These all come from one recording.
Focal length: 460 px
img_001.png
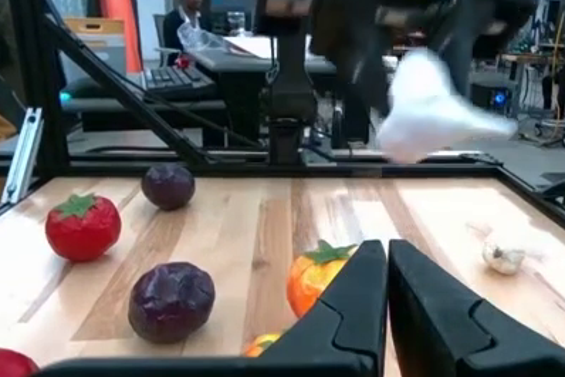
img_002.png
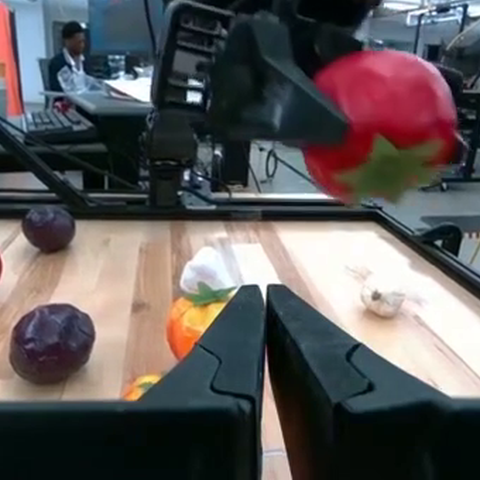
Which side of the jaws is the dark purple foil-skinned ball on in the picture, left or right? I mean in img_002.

left

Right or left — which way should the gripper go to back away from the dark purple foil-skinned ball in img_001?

right

